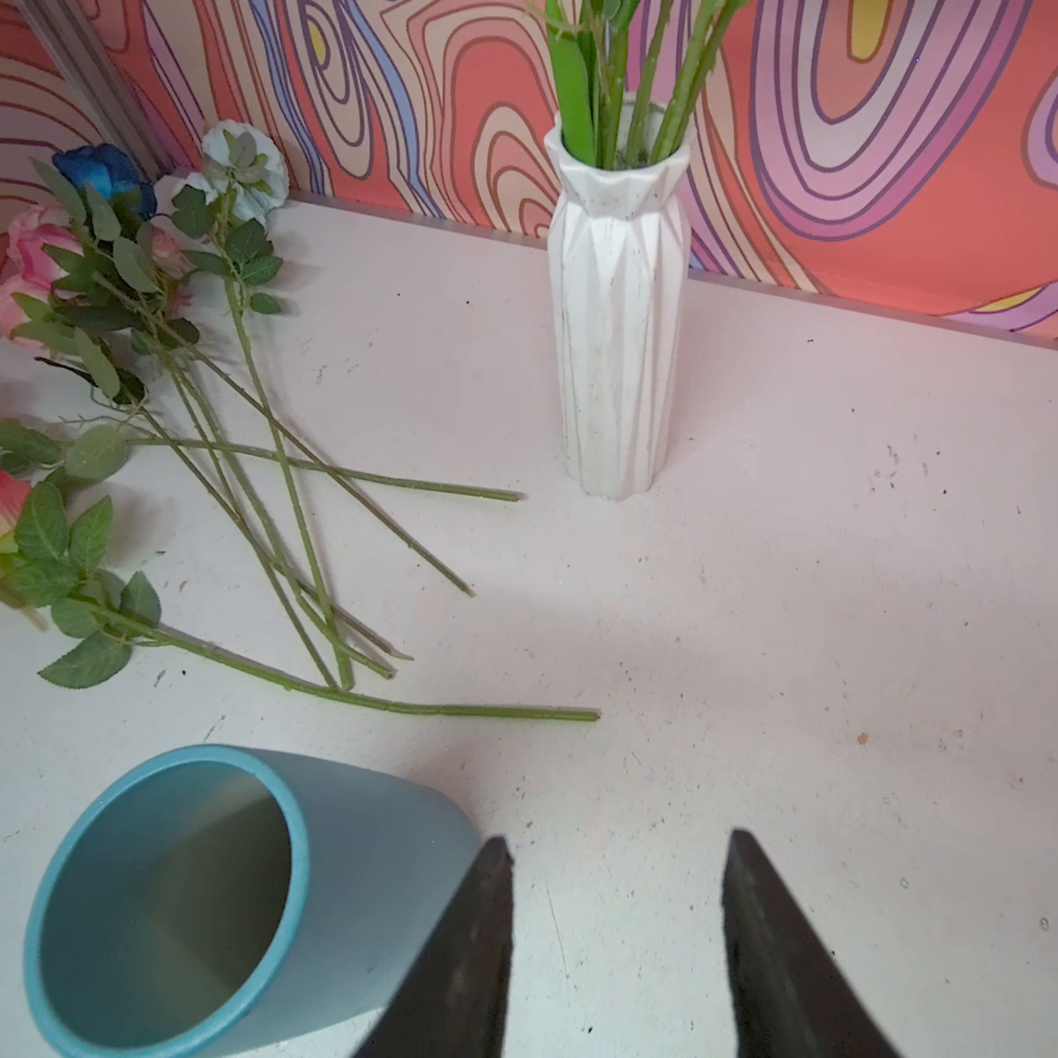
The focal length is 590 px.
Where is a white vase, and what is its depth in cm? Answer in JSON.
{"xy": [622, 226], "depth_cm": 29.8}
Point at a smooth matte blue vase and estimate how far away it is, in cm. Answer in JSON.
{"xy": [322, 883], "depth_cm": 16.6}
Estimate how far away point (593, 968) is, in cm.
33.0
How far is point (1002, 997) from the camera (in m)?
0.33
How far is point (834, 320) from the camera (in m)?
0.57
